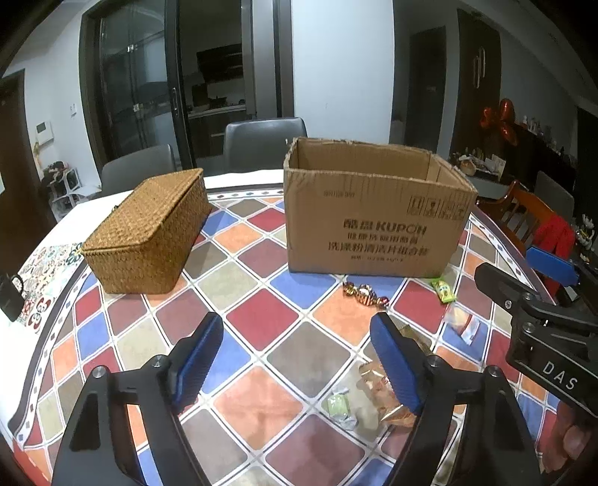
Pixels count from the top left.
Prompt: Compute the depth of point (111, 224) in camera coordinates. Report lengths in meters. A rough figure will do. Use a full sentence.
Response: The camera sees point (111, 224) at a depth of 0.28 meters.

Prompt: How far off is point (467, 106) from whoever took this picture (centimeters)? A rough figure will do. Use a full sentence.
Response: In camera coordinates, point (467, 106) has a depth of 153 centimeters.

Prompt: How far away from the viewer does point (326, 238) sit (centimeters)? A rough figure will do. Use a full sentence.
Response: From the viewpoint of this photo, point (326, 238) is 27 centimeters away.

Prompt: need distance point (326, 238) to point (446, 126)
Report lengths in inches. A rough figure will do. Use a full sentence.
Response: Point (326, 238) and point (446, 126) are 106 inches apart.

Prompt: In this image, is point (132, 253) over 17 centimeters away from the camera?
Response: Yes

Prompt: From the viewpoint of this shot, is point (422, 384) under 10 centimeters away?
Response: Yes

